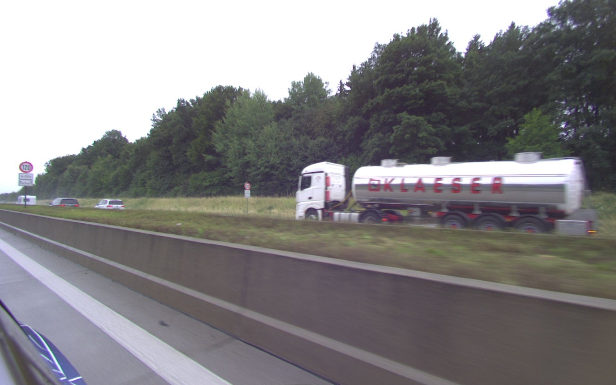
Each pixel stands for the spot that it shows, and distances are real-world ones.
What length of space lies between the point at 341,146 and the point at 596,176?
44.6 meters

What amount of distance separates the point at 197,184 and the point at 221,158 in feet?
25.2

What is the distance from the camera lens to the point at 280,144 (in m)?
60.0

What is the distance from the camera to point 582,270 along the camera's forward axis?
2419mm

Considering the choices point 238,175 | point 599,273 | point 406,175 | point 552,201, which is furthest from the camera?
point 238,175

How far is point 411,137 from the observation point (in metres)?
38.3

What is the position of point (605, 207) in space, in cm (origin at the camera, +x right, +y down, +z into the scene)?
(995, 50, 1055)

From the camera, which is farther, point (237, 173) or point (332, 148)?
point (237, 173)

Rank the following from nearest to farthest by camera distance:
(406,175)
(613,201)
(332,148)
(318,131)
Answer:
1. (613,201)
2. (406,175)
3. (332,148)
4. (318,131)

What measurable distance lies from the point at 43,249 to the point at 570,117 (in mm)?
43345

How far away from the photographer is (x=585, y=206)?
10.9 meters

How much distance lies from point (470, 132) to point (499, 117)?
17.8 feet

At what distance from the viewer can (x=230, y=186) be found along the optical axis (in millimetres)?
68167

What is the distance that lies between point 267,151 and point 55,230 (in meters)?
46.5

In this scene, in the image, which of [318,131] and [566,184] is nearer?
[566,184]

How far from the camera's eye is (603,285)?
2045 millimetres

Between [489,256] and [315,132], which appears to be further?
[315,132]

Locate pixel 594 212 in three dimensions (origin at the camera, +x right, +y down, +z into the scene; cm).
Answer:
(979, 68, 1079)

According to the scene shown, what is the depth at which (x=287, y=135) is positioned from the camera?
197 ft

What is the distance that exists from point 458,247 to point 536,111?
42.5 m

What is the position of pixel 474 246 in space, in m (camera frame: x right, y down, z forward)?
(1.92, 0.60, 3.59)

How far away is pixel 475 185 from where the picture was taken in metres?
13.0

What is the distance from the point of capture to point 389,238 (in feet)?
14.5
